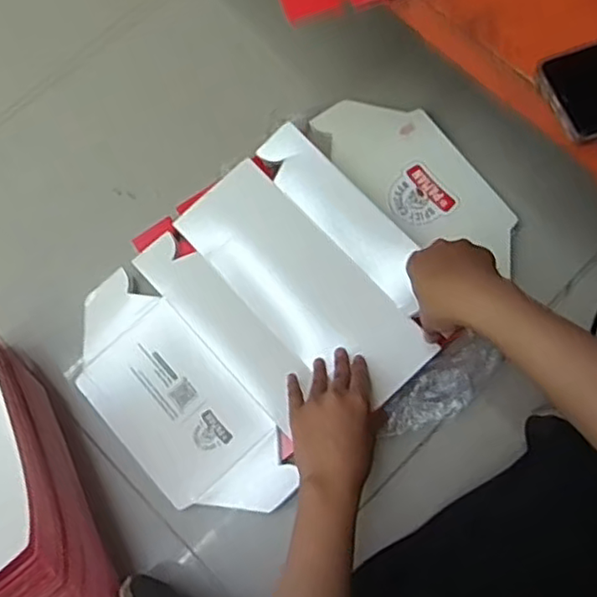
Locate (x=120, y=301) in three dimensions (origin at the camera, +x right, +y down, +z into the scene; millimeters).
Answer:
(-185, 3, 680)

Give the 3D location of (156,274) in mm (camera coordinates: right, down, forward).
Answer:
(-149, -25, 685)

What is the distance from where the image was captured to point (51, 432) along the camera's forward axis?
1.972ft

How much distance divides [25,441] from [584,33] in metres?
0.597

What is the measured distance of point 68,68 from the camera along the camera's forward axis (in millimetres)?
848

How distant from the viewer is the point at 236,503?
2.038ft

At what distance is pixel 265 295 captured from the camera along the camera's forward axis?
68.4cm

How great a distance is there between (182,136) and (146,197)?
9.8 centimetres

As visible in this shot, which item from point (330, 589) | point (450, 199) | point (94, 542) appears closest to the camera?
point (330, 589)

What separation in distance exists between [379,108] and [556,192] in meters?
0.214

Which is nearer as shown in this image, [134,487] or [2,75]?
[134,487]

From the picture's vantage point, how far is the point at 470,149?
72.4 centimetres

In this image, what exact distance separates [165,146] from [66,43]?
21.6cm

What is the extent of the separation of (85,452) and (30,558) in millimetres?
146

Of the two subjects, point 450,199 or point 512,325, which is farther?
point 450,199

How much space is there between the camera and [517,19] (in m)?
0.561

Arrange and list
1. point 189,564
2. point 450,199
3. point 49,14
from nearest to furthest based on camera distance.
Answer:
1. point 189,564
2. point 450,199
3. point 49,14

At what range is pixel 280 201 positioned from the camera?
69.1 cm

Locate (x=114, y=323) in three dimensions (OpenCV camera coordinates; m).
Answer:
(-0.189, 0.026, 0.675)

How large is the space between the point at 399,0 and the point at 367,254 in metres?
0.239

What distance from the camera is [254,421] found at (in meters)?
0.635

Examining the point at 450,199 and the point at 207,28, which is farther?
the point at 207,28

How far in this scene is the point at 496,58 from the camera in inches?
21.60
